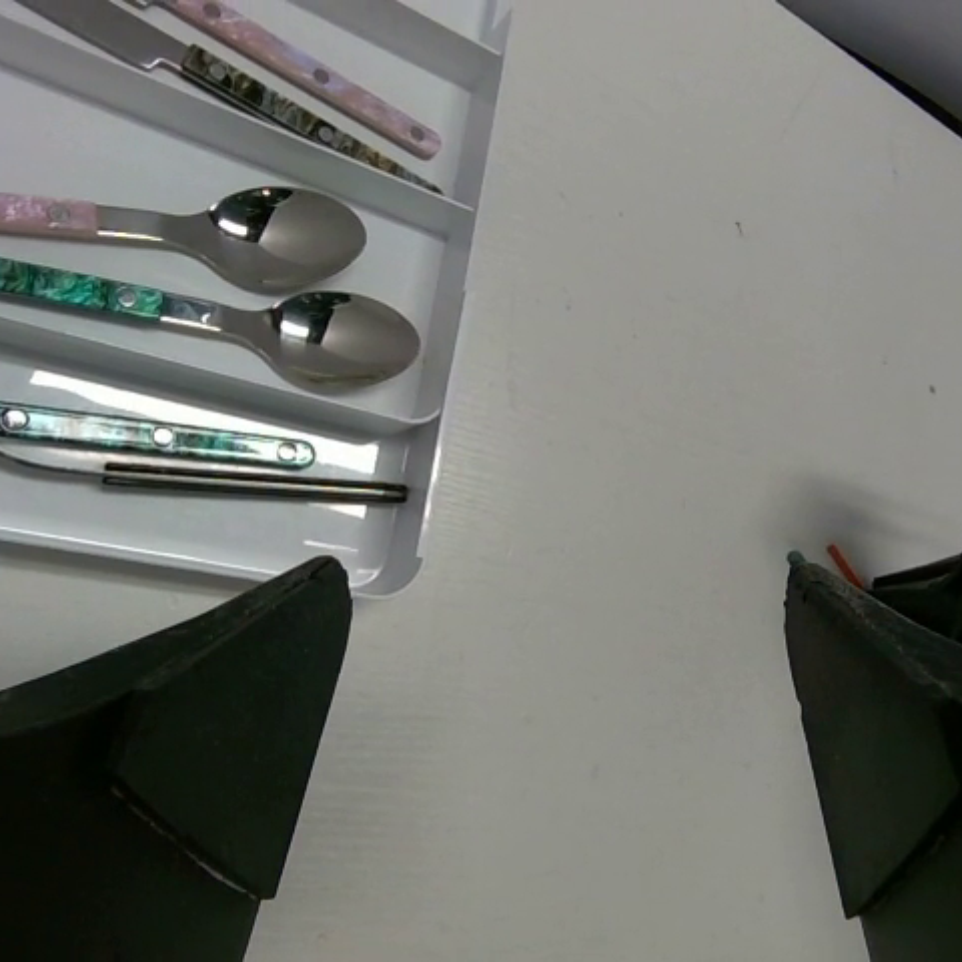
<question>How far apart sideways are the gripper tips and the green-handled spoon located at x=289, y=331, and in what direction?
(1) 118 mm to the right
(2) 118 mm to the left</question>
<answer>(2)</answer>
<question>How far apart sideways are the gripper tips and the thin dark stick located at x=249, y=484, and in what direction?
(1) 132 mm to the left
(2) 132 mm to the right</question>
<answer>(1)</answer>
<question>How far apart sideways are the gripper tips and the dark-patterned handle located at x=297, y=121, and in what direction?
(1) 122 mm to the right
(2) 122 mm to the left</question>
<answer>(2)</answer>
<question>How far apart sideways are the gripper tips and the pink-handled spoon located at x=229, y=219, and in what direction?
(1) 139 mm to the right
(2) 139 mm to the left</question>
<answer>(2)</answer>
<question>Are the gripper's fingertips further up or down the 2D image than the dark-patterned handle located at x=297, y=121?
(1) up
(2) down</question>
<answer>(2)</answer>
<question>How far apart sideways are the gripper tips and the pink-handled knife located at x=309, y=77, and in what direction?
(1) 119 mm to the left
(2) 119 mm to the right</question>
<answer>(1)</answer>
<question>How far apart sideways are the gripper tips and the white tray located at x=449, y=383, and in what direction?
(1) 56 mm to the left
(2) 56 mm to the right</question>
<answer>(1)</answer>
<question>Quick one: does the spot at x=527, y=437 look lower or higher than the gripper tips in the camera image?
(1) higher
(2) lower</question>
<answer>(1)</answer>
